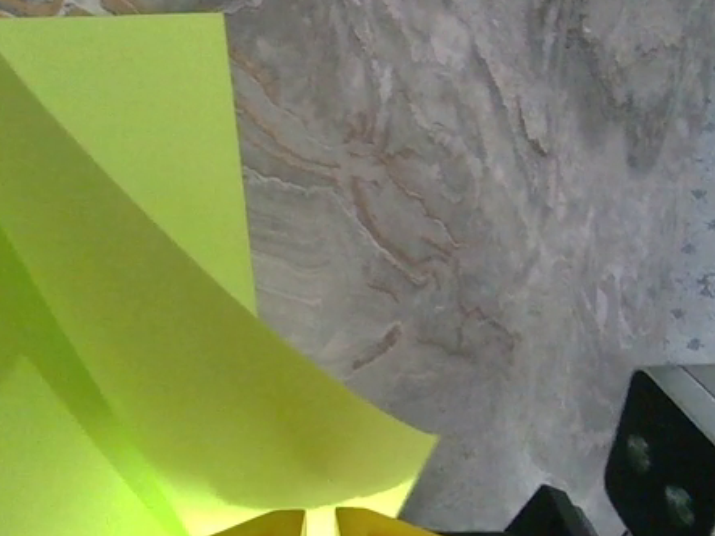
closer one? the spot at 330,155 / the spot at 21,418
The spot at 21,418 sits closer.

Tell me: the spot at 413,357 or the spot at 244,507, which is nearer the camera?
The spot at 244,507 is nearer the lens.

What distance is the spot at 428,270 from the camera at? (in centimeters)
It's roughly 20.0 centimeters from the lens.

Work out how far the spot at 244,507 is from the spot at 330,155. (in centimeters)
About 9.0 centimeters apart.

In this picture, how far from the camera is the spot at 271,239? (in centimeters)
That's 14.0 centimeters.

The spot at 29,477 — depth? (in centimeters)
About 9.2 centimeters from the camera.

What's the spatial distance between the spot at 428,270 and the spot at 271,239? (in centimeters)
Best guess: 7.3 centimeters.

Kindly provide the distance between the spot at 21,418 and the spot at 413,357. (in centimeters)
Straight line: 13.0 centimeters.

